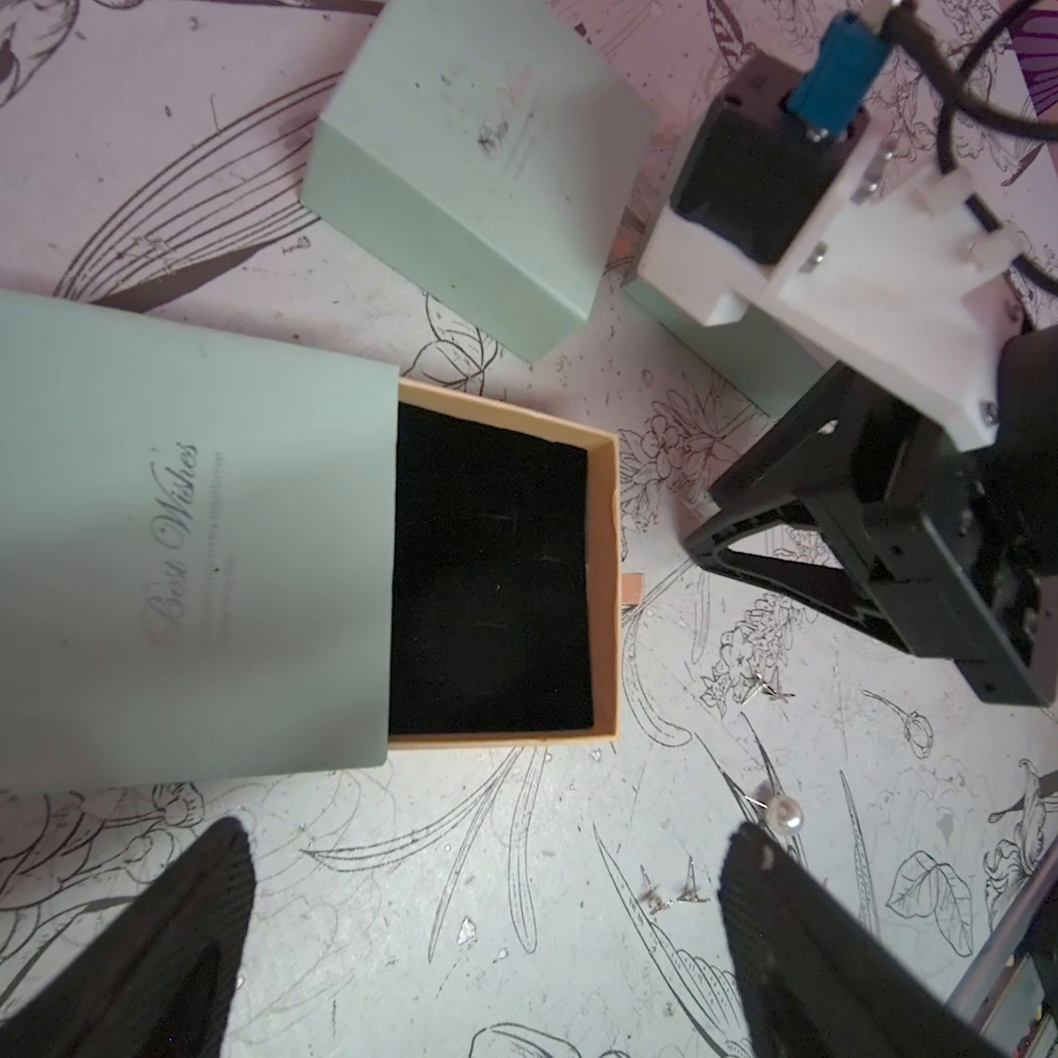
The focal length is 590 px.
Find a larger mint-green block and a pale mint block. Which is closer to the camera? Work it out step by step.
Larger mint-green block: pixel (480, 137), depth ≈ 17.6 cm
Pale mint block: pixel (145, 585), depth ≈ 12.2 cm
Compare the depths: 12.2 < 17.6
Answer: pale mint block
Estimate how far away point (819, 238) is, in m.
0.14
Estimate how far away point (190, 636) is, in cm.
12.4
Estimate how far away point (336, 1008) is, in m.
0.16
